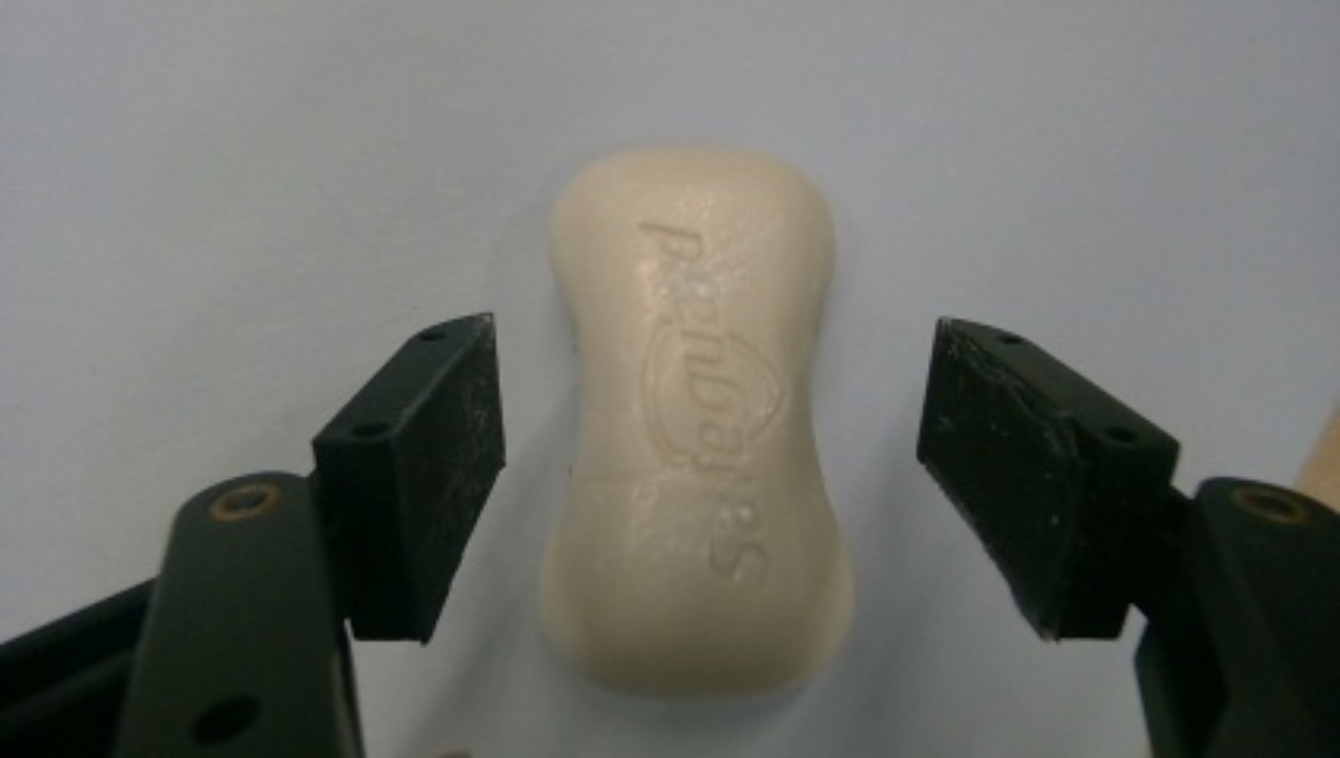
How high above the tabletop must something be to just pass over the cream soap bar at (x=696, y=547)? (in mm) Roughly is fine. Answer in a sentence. Its top is 31 mm up.
